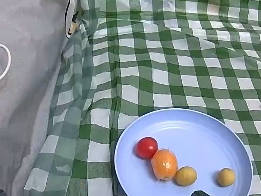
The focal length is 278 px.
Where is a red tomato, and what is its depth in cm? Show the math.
Position in the image: (146, 147)
Endpoints: (139, 157), (153, 138)
Size in the image = sqrt((153 - 139)^2 + (157 - 138)^2) = 24 px
Actual size ≈ 3.3 cm
Depth = focal length * actual size / size in the image = 278 * 3.3 / 24 = 38.2 cm
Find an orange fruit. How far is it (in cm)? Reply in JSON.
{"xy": [164, 165], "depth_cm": 35.1}
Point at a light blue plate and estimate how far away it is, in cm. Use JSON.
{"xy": [213, 134], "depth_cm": 40.5}
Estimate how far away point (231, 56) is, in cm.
54.0
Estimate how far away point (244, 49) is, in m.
0.575
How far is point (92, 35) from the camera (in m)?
0.616
